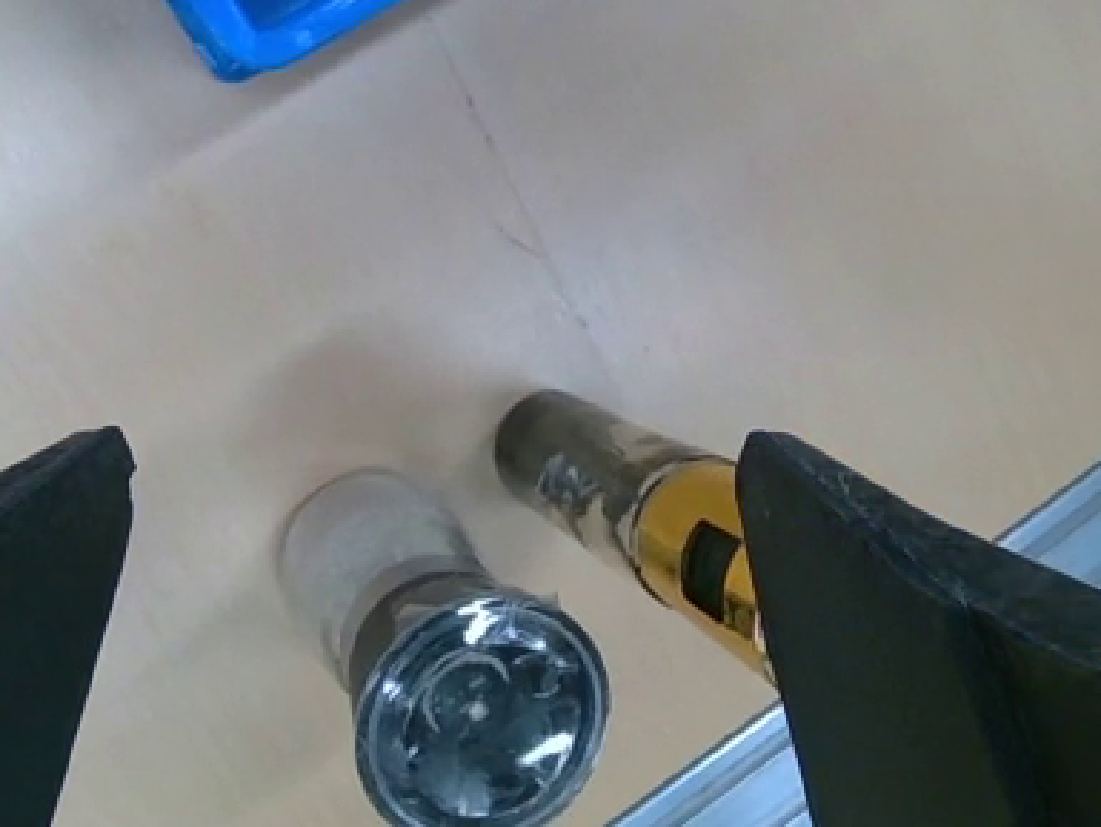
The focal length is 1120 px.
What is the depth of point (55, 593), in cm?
12.5
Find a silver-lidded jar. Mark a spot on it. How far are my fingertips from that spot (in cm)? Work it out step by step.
Where the fingertips would meet: at (433, 450), depth: about 14.9 cm
Silver-lidded jar: at (479, 685), depth: about 25.8 cm
Forward = object depth - fingertip depth = 25.8 - 14.9 = 10.9 cm
Right of the fingertips: about 0.6 cm
Down from the fingertips: about 6.6 cm
Total distance = sqrt(forward^2 + right^2 + down^2) = sqrt(10.9^2 + 0.6^2 + 6.6^2) = 12.8 cm
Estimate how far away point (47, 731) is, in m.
0.122
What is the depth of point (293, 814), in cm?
38.4
